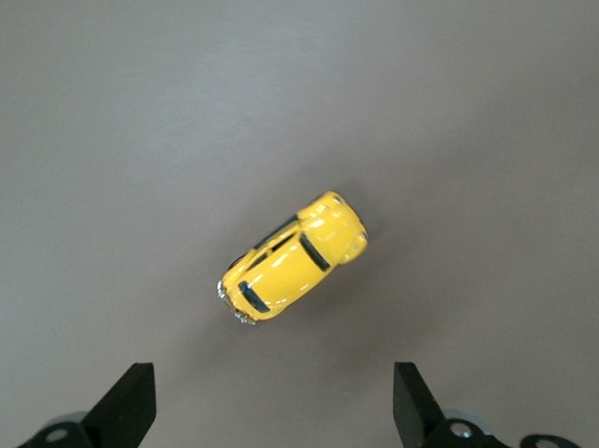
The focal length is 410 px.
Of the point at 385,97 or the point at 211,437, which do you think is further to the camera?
the point at 211,437

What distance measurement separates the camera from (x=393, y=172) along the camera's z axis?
0.934ft

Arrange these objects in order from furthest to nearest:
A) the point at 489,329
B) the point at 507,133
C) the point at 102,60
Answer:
1. the point at 489,329
2. the point at 507,133
3. the point at 102,60

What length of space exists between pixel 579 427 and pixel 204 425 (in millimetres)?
302

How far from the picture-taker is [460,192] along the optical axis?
11.40 inches

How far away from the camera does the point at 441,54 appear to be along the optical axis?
27.2cm

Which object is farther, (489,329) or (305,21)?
(489,329)

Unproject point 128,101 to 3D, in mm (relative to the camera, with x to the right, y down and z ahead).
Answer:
(-113, -81, 266)

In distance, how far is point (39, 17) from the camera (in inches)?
9.99

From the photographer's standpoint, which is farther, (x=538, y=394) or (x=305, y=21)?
(x=538, y=394)

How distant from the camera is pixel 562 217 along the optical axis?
11.69 inches

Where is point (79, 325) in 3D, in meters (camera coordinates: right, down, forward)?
(-0.158, 0.073, 0.291)

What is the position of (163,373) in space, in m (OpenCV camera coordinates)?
(-0.101, 0.111, 0.302)

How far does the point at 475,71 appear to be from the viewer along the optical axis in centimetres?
27.5

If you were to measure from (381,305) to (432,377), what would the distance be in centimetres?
7.4

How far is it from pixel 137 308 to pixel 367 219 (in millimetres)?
177

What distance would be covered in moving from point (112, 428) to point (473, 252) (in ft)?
0.851

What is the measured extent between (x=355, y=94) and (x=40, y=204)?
22.8 cm

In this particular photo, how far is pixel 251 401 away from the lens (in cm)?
31.0

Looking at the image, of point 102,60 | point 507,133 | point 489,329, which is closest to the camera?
point 102,60

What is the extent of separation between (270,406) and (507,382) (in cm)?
18.8

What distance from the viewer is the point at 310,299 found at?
29.9cm

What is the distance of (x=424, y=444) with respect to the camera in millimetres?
102
